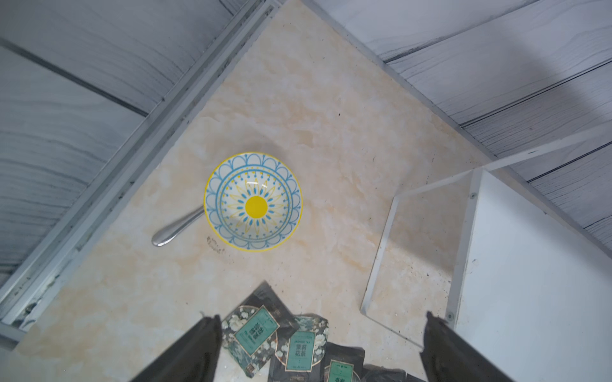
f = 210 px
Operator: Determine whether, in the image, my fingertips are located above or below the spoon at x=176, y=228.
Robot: below
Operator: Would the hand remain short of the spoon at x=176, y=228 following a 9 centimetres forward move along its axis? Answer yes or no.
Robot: yes
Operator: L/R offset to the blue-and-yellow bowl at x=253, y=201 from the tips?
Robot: left by 8.7 centimetres
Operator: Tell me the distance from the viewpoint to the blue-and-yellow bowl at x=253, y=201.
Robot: 30.9 centimetres
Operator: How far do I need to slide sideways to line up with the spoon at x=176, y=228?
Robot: left by 18.2 centimetres
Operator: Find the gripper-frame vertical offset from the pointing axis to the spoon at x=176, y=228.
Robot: down by 6.9 centimetres
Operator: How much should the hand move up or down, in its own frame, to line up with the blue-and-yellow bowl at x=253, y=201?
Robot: down by 5.1 centimetres
